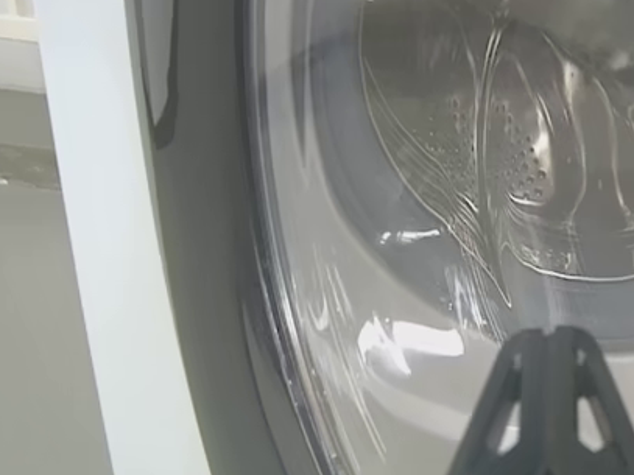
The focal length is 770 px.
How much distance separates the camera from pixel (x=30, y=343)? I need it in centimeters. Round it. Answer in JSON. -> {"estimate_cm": 100}
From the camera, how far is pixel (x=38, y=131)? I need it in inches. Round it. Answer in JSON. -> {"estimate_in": 52}
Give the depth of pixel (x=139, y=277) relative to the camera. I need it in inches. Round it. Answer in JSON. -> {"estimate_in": 19}
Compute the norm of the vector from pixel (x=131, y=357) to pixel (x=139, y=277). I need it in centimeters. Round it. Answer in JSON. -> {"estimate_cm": 6}
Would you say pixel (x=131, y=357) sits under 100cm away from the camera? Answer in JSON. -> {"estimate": true}
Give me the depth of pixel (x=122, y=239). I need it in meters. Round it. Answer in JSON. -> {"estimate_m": 0.48}
